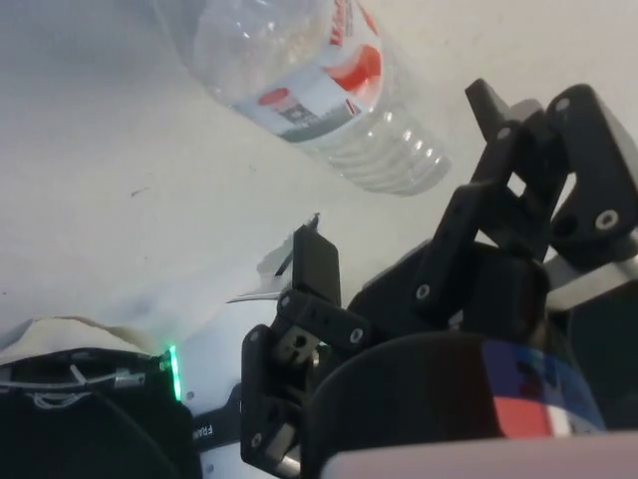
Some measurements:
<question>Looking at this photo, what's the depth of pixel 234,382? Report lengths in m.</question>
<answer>0.631 metres.</answer>
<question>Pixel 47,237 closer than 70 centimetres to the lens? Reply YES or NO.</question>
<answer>YES.</answer>
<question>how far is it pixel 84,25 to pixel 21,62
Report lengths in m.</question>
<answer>0.038 metres.</answer>
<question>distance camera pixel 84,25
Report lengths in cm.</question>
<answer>26.7 centimetres.</answer>
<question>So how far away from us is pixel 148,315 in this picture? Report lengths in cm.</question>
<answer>62.9 centimetres.</answer>
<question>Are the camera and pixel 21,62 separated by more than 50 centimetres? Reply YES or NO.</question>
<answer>NO.</answer>
